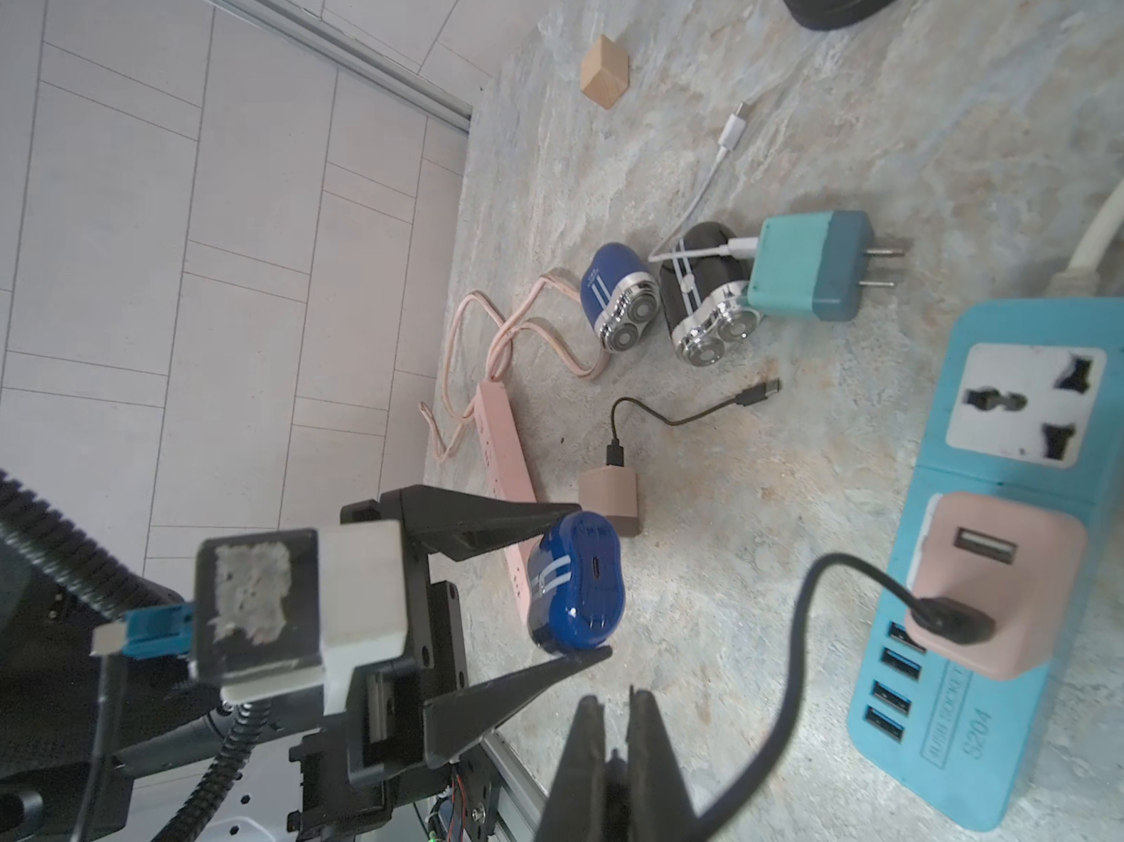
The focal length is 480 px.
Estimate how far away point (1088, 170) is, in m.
0.168
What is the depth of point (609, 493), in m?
0.322
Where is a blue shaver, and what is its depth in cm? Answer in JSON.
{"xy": [571, 595], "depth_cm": 20.7}
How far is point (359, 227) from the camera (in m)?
0.699
